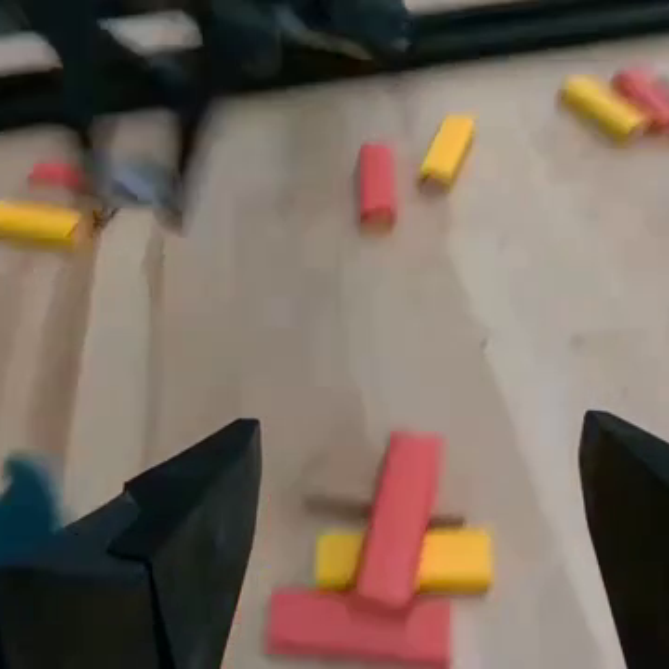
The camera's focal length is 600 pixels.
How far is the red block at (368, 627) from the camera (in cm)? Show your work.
Actual size ≈ 7.2 cm
Endpoints: (268, 621), (448, 633)
Size in pixels = √((448 - 268)² + (633 - 621)²) = 180 px
Distance = focal length × actual size / size in pixels = 600 × 7.2 / 180 = 24.0 cm
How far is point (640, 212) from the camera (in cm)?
39.4
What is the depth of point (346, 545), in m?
0.261
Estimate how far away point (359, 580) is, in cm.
23.9
